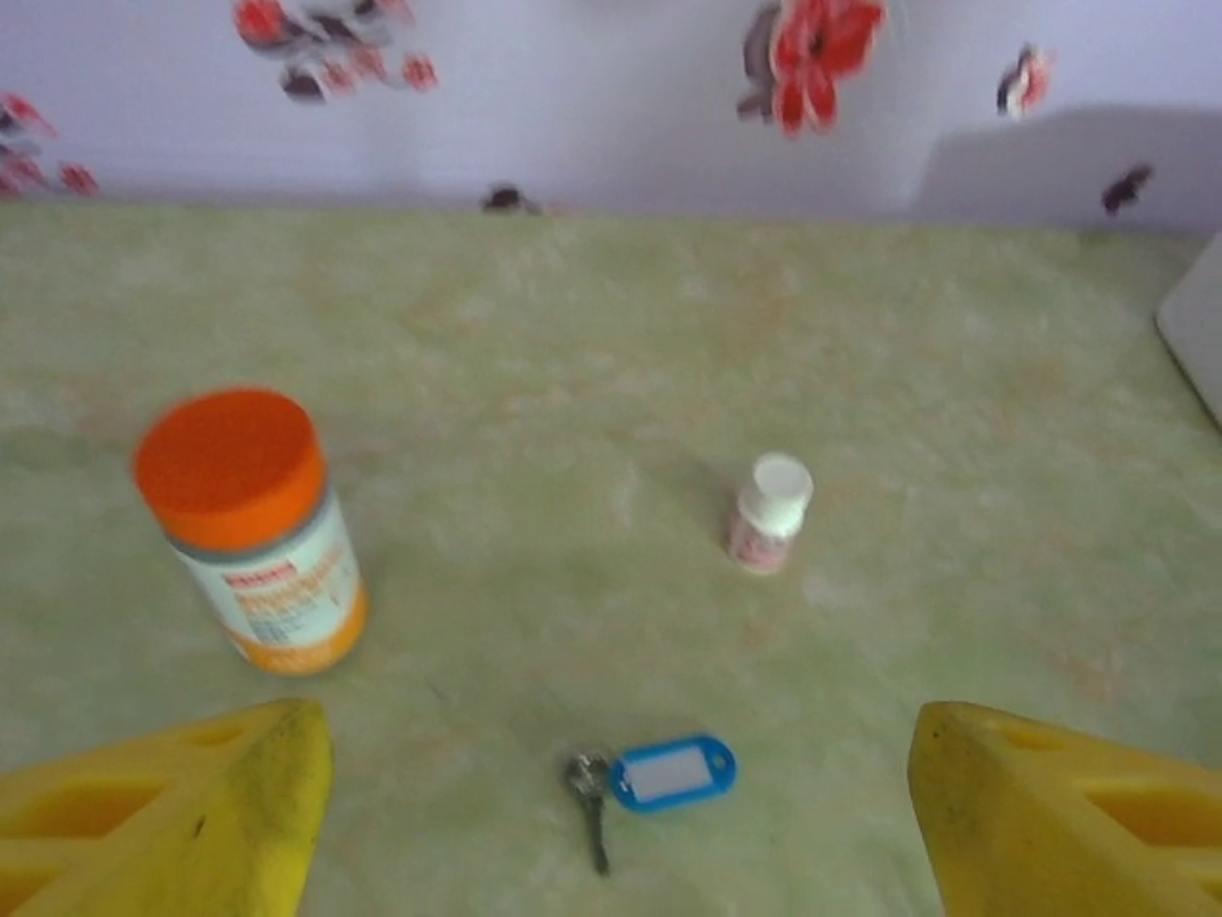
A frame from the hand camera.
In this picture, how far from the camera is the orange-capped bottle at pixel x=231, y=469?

0.219m

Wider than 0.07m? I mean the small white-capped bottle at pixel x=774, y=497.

no

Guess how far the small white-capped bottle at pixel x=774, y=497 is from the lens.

0.308m

